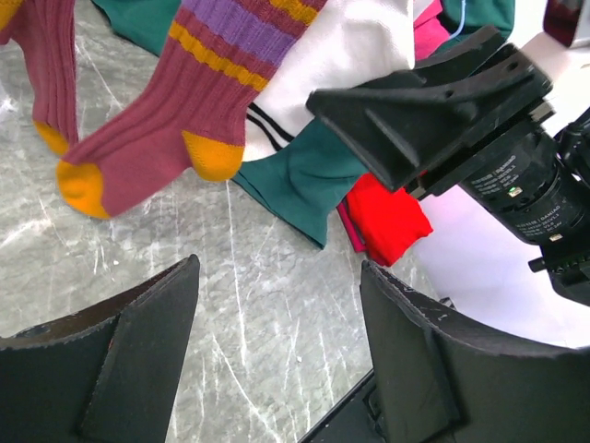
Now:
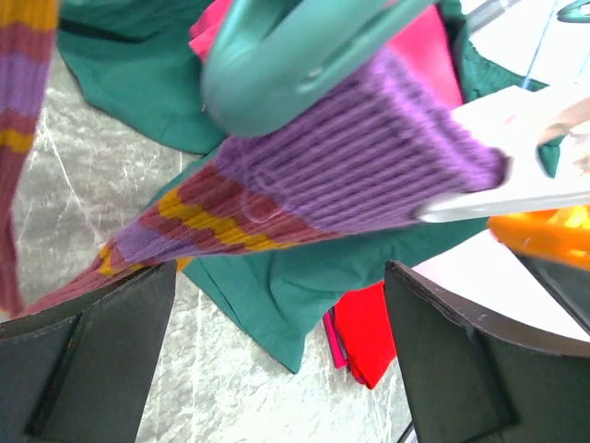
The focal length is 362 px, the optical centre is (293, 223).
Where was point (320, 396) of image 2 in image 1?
[343, 271]
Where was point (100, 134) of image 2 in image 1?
[127, 57]
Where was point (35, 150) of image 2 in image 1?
[80, 66]
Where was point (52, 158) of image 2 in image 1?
[93, 72]
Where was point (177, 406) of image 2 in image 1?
[220, 258]
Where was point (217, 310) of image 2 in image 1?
[243, 194]
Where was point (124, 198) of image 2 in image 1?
hidden
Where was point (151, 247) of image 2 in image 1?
moved
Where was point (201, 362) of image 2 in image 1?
[235, 230]
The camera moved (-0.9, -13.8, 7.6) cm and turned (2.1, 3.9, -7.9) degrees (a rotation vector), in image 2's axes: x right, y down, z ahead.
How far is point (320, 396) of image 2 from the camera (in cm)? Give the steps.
Same point in image 1: (343, 271)
Lens distortion: small
Corrected for the turn = (343, 271) rotated by (-2.1, -3.9, 7.9) degrees = (310, 289)
Shift in y = 289 − 396 = -107 px
Pixels from centre = 289 − 223 = 66 px
Depth = (focal length × move down − pixels from centre × move ahead) / shift = (362 × (-13.8) − 66 × 7.6) / (-107) = (-4995.6 − 501.6) / (-107) = -5497.2 / (-107) = 51.4 cm
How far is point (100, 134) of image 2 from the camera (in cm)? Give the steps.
Same point in image 1: (127, 57)
Lens distortion: small
Corrected for the turn = (127, 57) rotated by (-2.1, -3.9, 7.9) degrees = (124, 45)
Shift in y = 45 − 134 = -89 px
Pixels from centre = 45 − 223 = -178 px
Depth = (focal length × move down − pixels from centre × move ahead) / shift = (362 × (-13.8) − (-178) × 7.6) / (-89) = (-4995.6 − (-1352.8)) / (-89) = -3642.8 / (-89) = 40.9 cm
